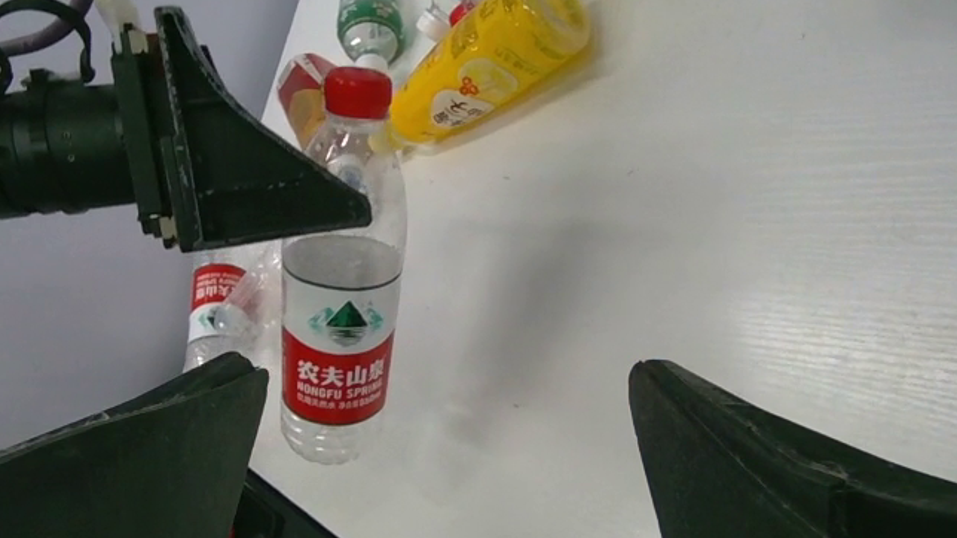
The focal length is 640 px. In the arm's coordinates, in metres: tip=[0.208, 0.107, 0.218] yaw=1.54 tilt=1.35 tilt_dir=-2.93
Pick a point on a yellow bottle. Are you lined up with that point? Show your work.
Yellow bottle: pixel (523, 31)
Going straight down, the gripper lands at: (800, 439)
Offset right in the image ≈ -0.102 m
Offset up in the image ≈ 0.264 m
Image right, in the arm's axes = (cos(yaw), sin(yaw)) = (cos(1.54), sin(1.54)) = (0.031, 1.000)
Image up, in the arm's axes = (-sin(yaw), cos(yaw)) = (-1.000, 0.031)
Move = offset right · image right + offset up · image up = -0.102 · (0.031, 1.000) + 0.264 · (-1.000, 0.031) = (-0.267, -0.094) m
New position = tip + move = (0.208, 0.107) + (-0.267, -0.094) = (-0.059, 0.013) m
Distance to move = √((-0.267)² + (-0.094)²) = 0.283 m
Lined up (within 0.02 m)? 0.283 ≥ 0.02, so no
